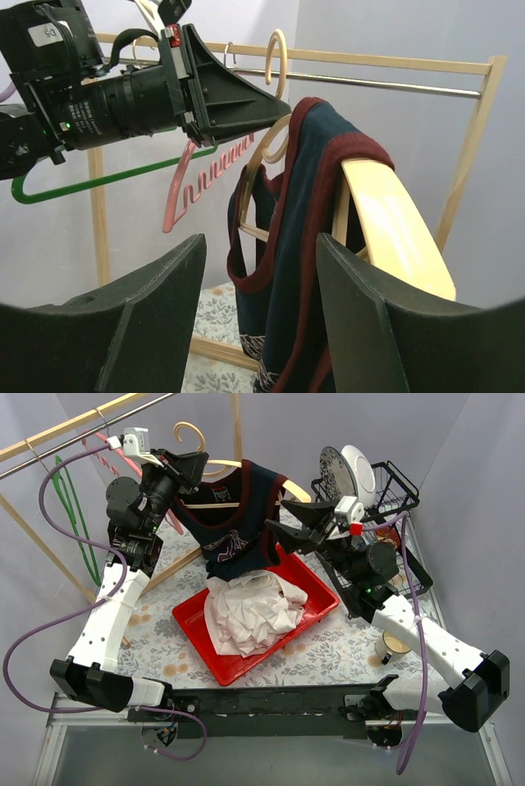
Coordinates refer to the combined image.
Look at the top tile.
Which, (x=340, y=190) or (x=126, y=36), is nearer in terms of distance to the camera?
(x=340, y=190)

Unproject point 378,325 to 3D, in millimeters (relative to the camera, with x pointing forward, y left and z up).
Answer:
(69, -25, -27)

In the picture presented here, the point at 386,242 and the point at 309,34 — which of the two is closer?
the point at 386,242

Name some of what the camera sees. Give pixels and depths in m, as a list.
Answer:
- strap (353, 151): 0.144 m

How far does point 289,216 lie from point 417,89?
0.325 m

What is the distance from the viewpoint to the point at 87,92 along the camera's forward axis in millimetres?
272

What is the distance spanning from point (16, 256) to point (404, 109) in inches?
32.77

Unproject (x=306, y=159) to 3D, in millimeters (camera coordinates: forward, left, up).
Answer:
(187, -25, 24)

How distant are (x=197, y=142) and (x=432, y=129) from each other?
48.2 centimetres

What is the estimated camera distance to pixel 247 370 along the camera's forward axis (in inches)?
25.20

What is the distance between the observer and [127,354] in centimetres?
6.5

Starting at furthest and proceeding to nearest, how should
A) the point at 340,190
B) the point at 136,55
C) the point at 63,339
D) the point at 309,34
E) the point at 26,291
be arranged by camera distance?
the point at 309,34
the point at 26,291
the point at 136,55
the point at 340,190
the point at 63,339

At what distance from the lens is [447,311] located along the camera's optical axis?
0.062 metres

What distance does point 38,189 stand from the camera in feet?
2.060

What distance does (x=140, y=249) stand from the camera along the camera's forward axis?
0.794m

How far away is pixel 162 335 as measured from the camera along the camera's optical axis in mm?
87

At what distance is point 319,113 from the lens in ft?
0.610

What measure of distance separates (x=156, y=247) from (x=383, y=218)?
0.771 m
